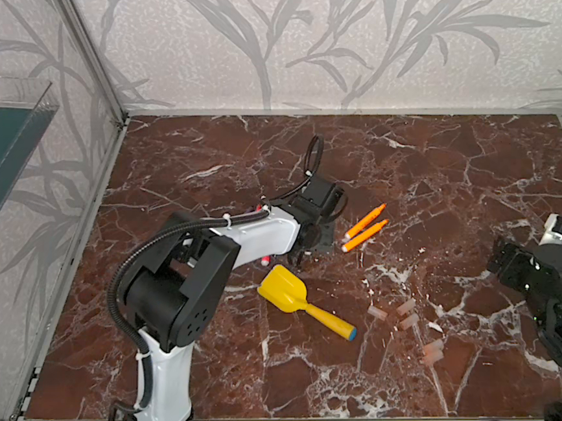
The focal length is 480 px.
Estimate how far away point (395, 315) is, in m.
0.901
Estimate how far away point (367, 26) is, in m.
1.094
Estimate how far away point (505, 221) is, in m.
1.034
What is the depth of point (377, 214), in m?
1.038
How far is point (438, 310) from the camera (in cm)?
90.7
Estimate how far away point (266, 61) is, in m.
1.162
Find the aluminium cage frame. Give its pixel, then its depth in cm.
(117, 107), 123.5 cm
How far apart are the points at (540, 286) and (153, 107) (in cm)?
101.5
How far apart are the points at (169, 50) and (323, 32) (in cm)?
36.6
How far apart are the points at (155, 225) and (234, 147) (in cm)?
26.4
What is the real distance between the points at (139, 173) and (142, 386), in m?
0.616
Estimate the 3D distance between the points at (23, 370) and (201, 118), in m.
0.653
